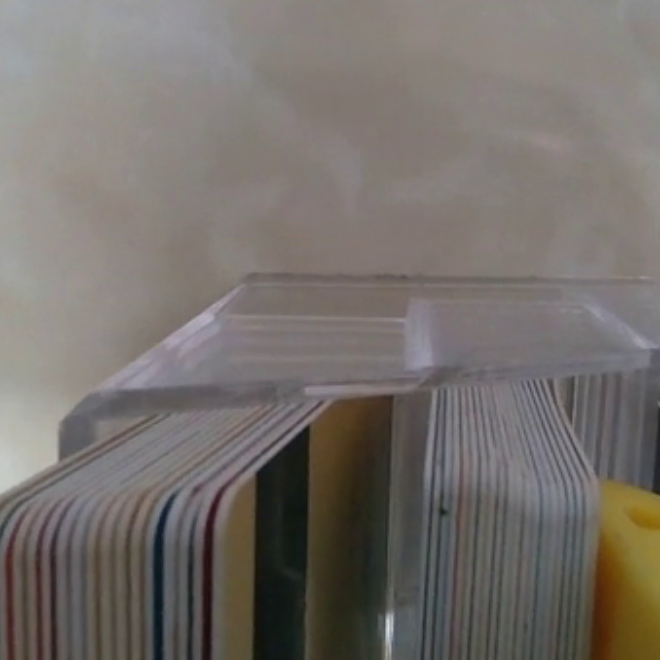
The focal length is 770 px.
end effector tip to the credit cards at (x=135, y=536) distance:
46 millimetres
